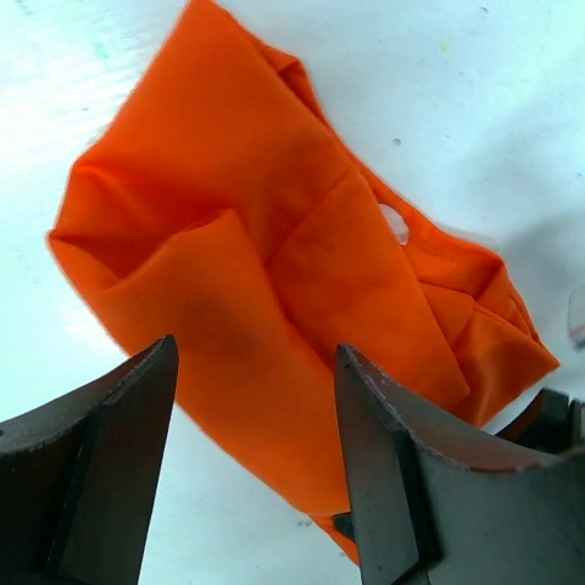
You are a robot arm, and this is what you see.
### Does reaching the orange cloth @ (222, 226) mean moving the hand left or right? Return JSON.
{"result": "left"}

### Along the tool's pointing axis, how far past the tip is the orange cloth, in mm? Return JSON.
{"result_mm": 67}

